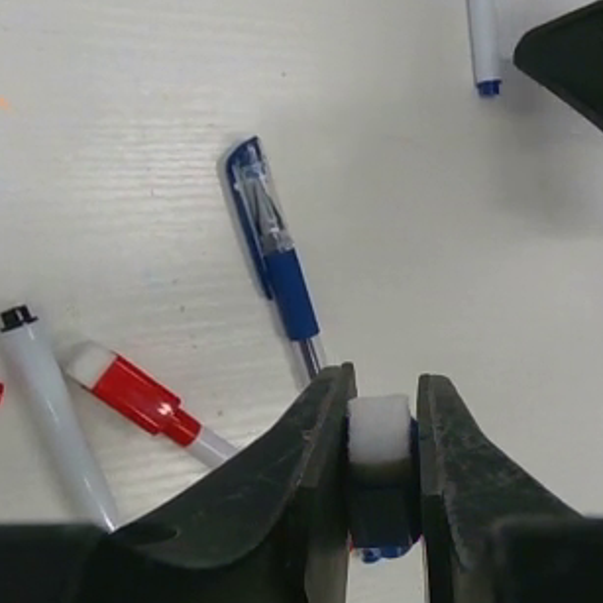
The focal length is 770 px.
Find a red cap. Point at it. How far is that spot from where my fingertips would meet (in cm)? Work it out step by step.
Where the fingertips would meet: pixel (387, 385), depth: about 14.9 cm
Red cap: pixel (130, 393), depth: about 21.3 cm
Ahead = object depth - fingertip depth = 21.3 - 14.9 = 6.4 cm
Right of the fingertips: about -7.4 cm
Down from the fingertips: about 0.9 cm
Distance = sqrt(ahead^2 + right^2 + down^2) = sqrt(6.4^2 + (-7.4)^2 + 0.9^2) = 9.8 cm
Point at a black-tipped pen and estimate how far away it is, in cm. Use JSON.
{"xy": [59, 417], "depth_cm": 20.6}
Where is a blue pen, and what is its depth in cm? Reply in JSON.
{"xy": [272, 258], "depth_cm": 24.1}
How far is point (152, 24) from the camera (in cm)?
22.4
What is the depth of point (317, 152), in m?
0.256
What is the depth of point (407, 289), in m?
0.279
